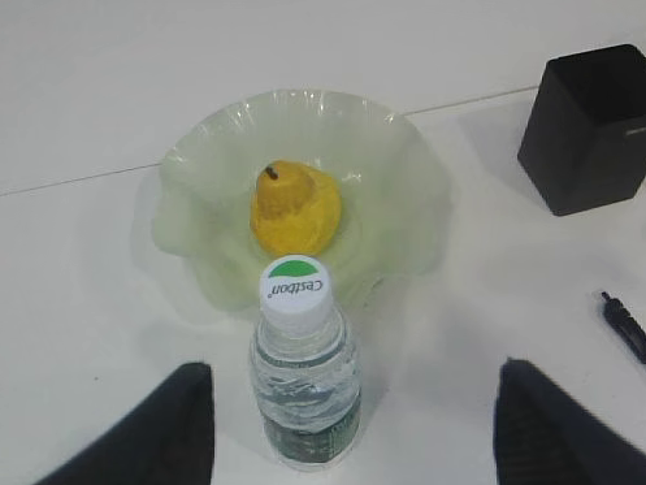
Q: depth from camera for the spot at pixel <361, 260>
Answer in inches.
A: 19.3
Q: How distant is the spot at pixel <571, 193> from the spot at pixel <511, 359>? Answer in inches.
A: 5.6
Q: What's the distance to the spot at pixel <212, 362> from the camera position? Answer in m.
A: 0.449
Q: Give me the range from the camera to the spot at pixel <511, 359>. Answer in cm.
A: 44.2
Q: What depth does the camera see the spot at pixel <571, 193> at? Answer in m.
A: 0.491
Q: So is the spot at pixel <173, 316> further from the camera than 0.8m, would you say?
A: Nope
